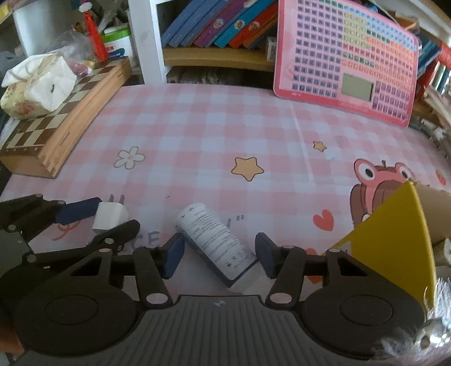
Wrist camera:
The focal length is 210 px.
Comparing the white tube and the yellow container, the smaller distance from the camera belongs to the yellow container.
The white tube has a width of 28 millimetres.
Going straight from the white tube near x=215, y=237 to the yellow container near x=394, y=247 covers 119 millimetres.
